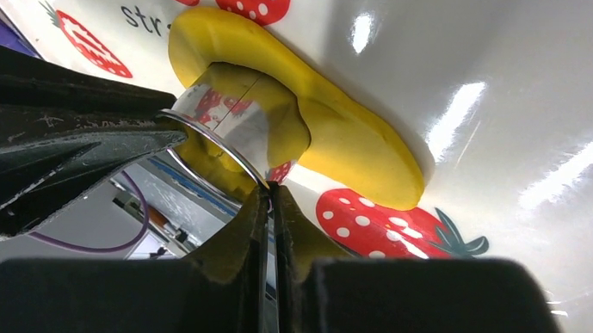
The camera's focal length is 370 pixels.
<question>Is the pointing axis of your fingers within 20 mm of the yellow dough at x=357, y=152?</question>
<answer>no</answer>
